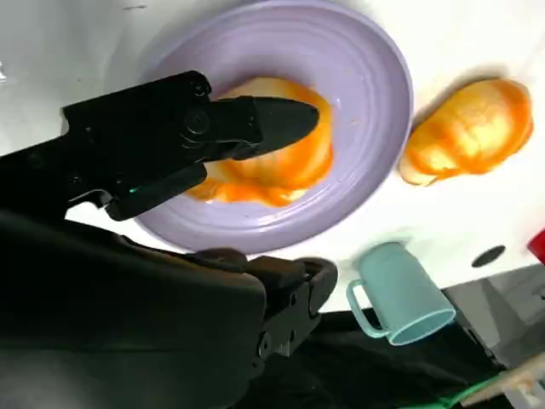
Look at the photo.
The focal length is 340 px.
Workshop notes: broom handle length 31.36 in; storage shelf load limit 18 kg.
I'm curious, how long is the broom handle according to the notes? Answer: 31.36 in
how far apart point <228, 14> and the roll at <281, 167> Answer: Around 3.3 inches.
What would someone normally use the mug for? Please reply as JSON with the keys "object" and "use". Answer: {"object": "mug", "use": "holding drinks such as coffee or tea"}
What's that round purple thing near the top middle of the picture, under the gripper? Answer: A purple plate
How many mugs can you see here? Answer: Just one mug
